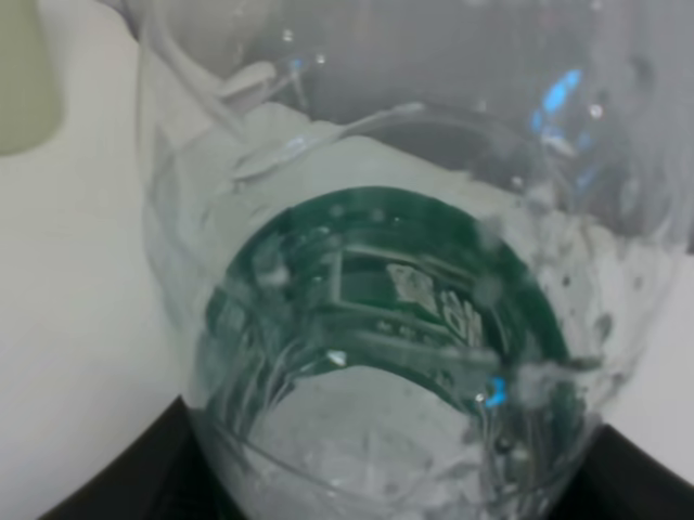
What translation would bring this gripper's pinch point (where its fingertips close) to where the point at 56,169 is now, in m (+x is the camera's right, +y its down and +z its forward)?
(-0.137, -0.072, 0.188)

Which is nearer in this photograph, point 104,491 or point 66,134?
point 104,491

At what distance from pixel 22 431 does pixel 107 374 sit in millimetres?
32

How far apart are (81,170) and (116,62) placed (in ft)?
0.31

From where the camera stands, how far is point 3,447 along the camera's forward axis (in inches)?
8.42

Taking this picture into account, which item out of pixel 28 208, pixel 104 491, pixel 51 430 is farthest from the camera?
pixel 28 208

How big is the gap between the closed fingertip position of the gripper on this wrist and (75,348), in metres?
0.16

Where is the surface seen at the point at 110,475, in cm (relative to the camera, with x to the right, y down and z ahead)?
(-3.4, 3.0, 9.4)

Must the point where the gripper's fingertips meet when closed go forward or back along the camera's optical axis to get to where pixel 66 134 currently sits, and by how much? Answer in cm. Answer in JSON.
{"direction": "forward", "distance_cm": 20.5}

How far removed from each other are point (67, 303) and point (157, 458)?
167 mm

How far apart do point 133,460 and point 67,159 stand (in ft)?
0.81

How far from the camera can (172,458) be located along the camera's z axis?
4.28 inches

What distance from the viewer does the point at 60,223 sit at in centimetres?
28.5

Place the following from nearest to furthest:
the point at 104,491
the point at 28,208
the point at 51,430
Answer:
the point at 104,491 → the point at 51,430 → the point at 28,208

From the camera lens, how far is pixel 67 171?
30.7cm

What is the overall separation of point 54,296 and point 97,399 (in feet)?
0.17

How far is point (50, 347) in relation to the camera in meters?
0.24

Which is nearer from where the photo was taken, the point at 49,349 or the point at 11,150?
the point at 49,349

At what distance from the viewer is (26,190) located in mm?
296

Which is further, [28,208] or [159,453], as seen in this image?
[28,208]

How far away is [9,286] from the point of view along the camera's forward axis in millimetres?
260

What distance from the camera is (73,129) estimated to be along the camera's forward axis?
1.078 feet

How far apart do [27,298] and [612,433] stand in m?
0.23

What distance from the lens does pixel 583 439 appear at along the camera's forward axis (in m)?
0.11

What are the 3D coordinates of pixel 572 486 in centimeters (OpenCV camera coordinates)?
(3.8, 3.9, 11.4)

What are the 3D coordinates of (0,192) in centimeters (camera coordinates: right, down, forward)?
(-15.4, -3.0, 29.4)
